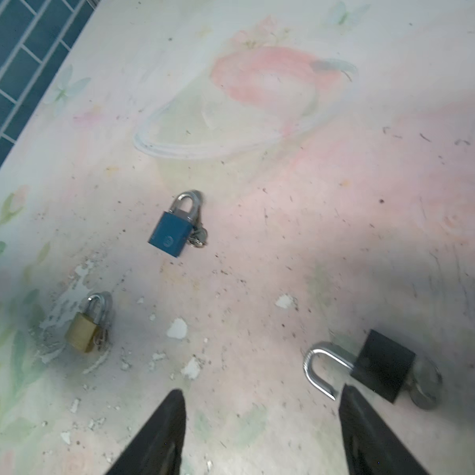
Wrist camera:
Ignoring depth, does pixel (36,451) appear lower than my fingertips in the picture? Yes
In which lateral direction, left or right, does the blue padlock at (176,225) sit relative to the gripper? Left
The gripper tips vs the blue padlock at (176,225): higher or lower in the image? Lower
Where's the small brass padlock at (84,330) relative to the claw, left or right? Left
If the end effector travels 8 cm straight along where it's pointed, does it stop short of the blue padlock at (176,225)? Yes
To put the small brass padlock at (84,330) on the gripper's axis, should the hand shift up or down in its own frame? Down
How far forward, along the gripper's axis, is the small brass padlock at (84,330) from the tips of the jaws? 5.7 in
